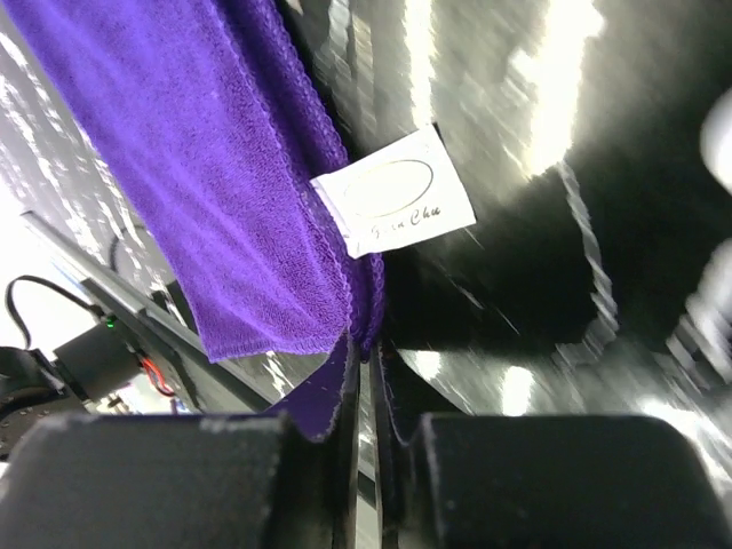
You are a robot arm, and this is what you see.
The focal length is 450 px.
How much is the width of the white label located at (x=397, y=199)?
Around 24 mm, I'd say.
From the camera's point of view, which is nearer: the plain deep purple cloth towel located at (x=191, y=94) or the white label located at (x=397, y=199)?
The white label, it seems.
